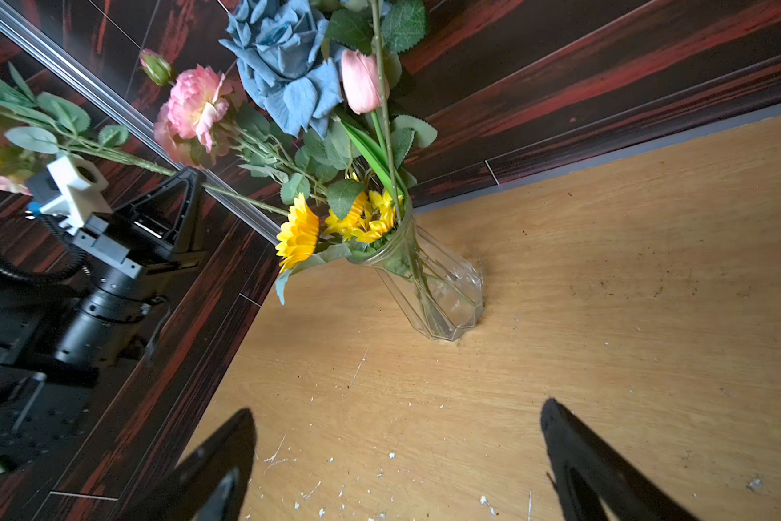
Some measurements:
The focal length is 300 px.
Only counting the approach direction, the vase at pixel (433, 280) is forward of the fingertip plane by 0.248m.
In gripper coordinates, the vertical delta from the gripper's pointing axis to the pink tulip bud at pixel (359, 66) is 0.105m up.
The off-center distance of the vase at pixel (433, 280) from the gripper centerline is 0.047m right.
For the fingers to line up with the pink tulip bud at pixel (359, 66), the hand should shift 0.028m left.
